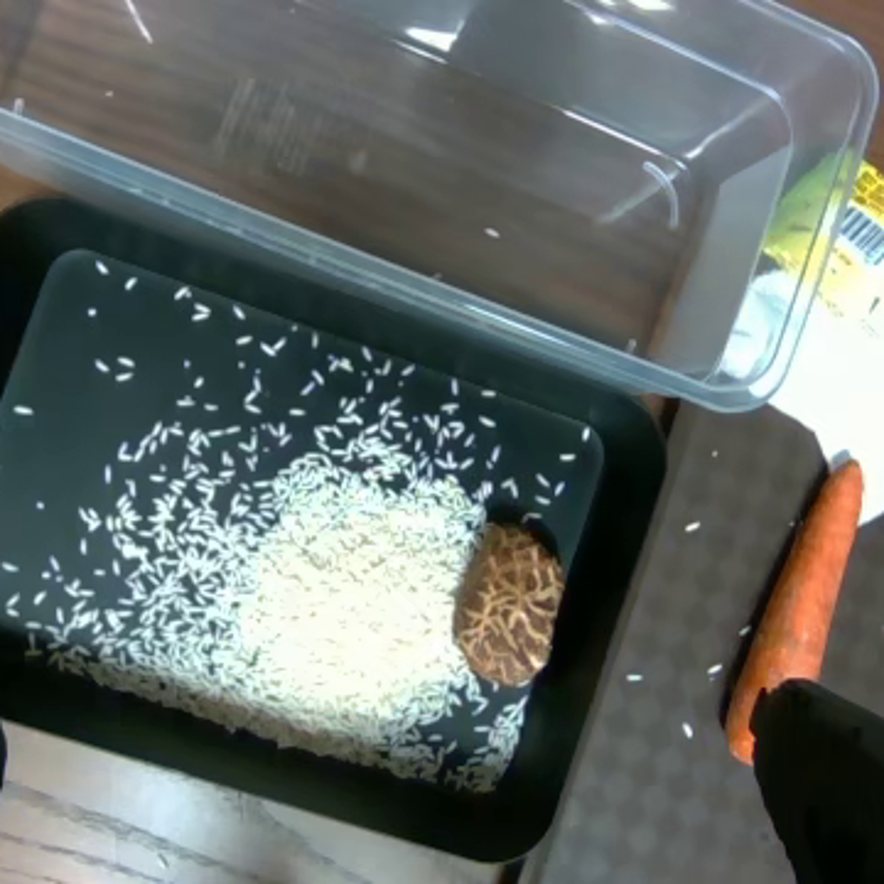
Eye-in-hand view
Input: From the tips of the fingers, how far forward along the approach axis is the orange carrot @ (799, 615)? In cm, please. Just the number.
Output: 19.7
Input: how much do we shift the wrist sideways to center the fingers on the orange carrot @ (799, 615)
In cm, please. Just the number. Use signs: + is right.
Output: 17.5
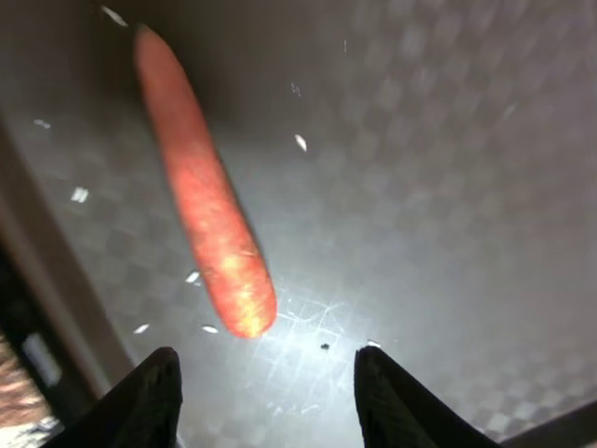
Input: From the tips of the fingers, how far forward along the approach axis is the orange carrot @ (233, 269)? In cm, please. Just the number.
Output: 7.2
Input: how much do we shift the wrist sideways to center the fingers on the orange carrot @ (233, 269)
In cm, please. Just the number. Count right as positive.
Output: -1.4
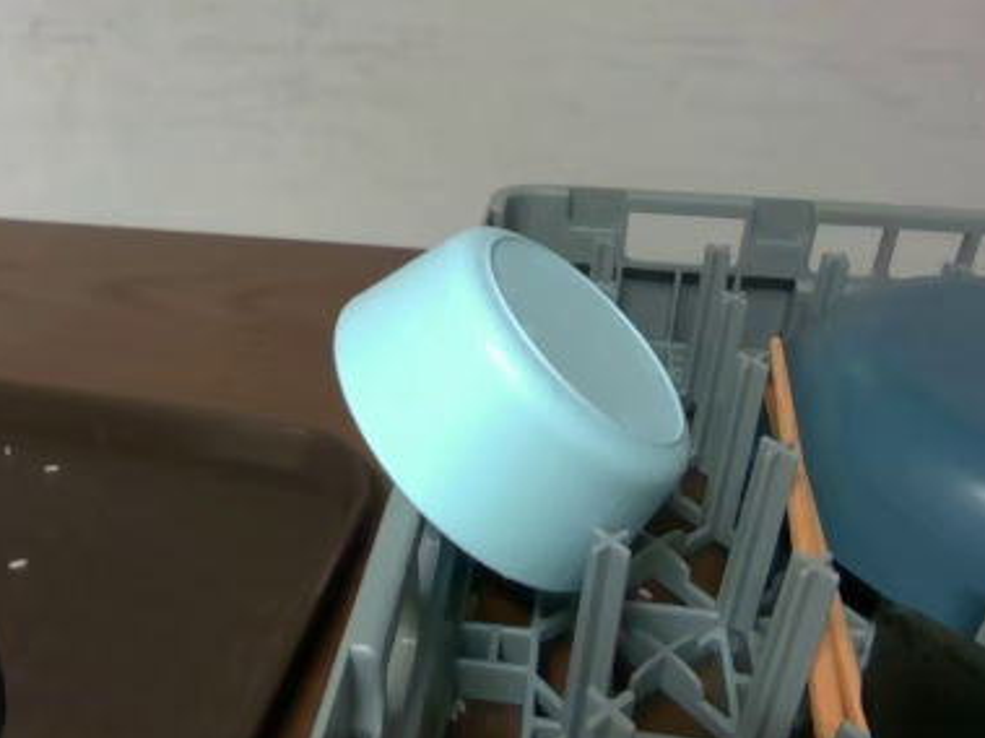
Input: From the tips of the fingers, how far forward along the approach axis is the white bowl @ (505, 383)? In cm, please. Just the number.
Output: 12.7
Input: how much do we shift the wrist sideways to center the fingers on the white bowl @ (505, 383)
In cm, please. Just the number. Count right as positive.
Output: 1.7
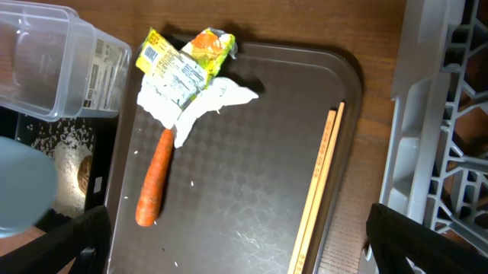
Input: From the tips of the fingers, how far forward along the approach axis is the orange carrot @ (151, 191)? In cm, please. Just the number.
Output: 18.6
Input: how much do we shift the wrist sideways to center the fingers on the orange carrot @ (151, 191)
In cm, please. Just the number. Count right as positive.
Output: -11.7
